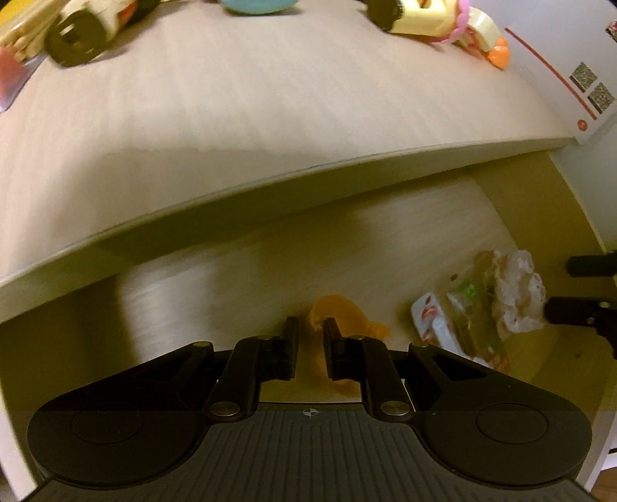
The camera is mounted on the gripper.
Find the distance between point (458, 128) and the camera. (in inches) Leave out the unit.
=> 3.8
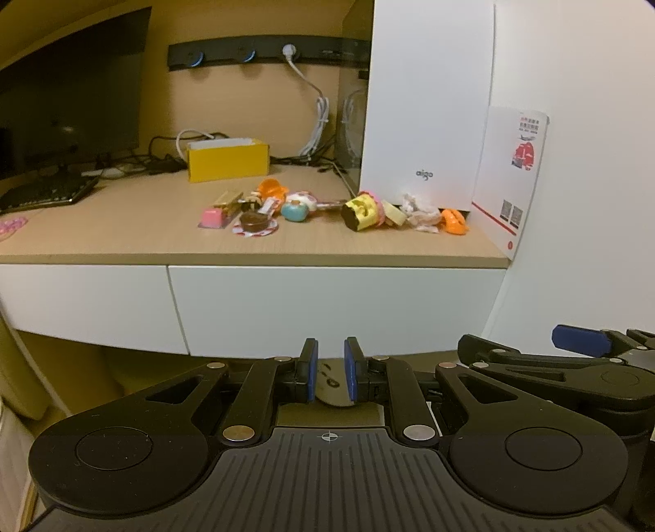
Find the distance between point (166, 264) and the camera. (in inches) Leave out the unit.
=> 14.0
